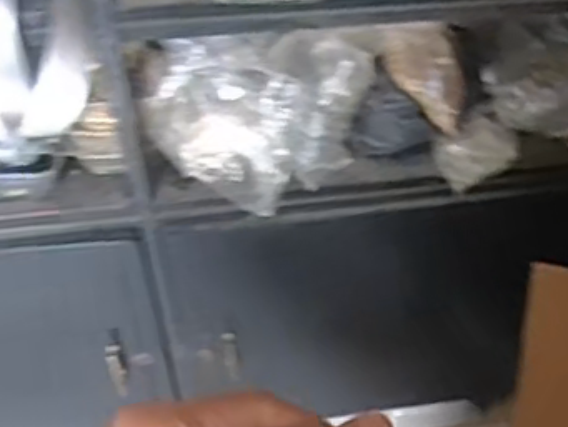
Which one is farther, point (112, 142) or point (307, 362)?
point (307, 362)

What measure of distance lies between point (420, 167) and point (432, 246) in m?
0.697

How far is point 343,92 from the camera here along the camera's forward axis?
3.258ft

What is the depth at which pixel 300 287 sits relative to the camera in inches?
72.41

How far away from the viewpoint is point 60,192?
1.050 metres

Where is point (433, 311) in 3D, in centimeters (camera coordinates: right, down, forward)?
(28.1, 18.3, 173.2)

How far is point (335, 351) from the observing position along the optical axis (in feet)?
5.984

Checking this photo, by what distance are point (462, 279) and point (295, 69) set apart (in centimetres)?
81.3

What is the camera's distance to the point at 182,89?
971 mm

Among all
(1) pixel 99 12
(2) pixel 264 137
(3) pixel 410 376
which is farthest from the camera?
(3) pixel 410 376

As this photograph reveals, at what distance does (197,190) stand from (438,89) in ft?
0.941

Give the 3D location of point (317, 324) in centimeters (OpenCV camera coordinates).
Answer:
(6.7, 21.5, 182.0)

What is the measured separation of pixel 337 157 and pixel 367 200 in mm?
75

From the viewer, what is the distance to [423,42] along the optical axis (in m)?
0.991

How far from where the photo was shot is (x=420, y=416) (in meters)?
1.568

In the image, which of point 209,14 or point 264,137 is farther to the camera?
point 264,137

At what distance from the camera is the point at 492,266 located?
165.9 centimetres

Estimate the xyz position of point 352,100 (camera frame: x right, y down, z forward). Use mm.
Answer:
(74, -121, 1002)

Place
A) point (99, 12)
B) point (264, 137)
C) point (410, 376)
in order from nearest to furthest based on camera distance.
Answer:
point (99, 12)
point (264, 137)
point (410, 376)

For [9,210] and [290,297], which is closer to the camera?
[9,210]

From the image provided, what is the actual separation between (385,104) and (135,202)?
29.0 cm

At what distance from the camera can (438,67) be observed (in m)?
1.000

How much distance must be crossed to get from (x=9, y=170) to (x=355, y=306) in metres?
0.923
